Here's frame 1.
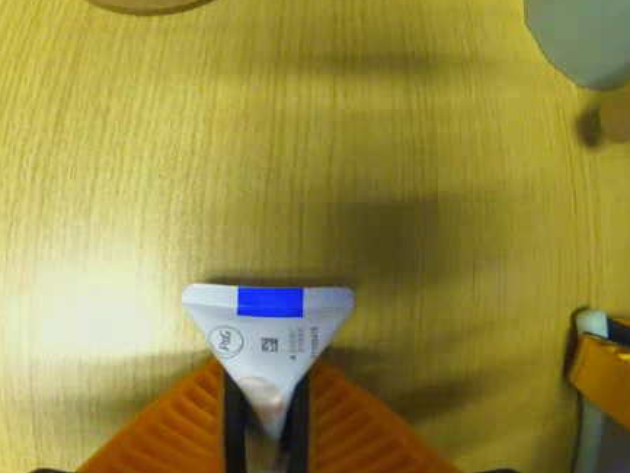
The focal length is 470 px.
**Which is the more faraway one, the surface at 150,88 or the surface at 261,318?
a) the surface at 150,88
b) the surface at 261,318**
a) the surface at 150,88

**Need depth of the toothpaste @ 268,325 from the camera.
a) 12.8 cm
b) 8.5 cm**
a) 12.8 cm

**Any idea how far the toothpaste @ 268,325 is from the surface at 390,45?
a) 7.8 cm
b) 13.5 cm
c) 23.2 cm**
b) 13.5 cm

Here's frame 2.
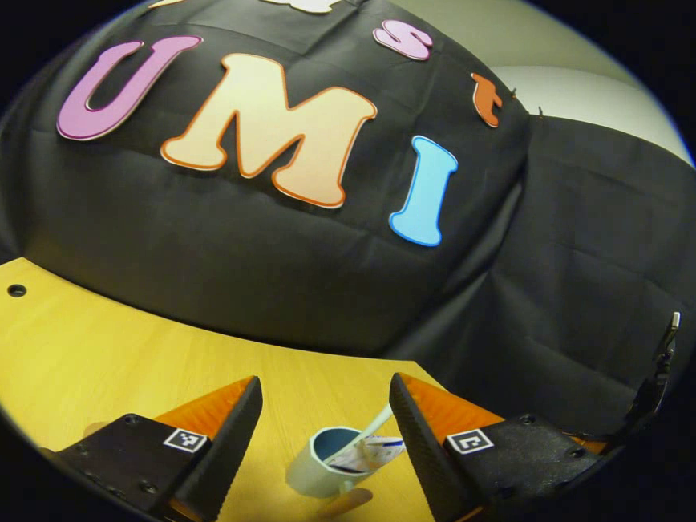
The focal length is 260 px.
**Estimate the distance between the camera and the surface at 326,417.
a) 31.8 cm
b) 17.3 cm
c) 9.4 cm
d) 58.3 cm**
a) 31.8 cm

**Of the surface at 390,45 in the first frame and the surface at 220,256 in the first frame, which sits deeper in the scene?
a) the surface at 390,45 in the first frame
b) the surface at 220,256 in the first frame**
a) the surface at 390,45 in the first frame

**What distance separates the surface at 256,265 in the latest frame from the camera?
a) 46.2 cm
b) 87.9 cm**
a) 46.2 cm

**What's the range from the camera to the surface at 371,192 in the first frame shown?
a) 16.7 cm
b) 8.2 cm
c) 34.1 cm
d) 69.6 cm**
a) 16.7 cm

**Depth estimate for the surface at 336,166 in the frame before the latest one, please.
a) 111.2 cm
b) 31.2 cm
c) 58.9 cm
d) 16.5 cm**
d) 16.5 cm

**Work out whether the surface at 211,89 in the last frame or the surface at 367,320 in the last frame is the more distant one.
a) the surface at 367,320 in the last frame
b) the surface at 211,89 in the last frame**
a) the surface at 367,320 in the last frame

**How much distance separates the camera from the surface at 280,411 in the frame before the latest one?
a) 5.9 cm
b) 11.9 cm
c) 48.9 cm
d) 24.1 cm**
b) 11.9 cm

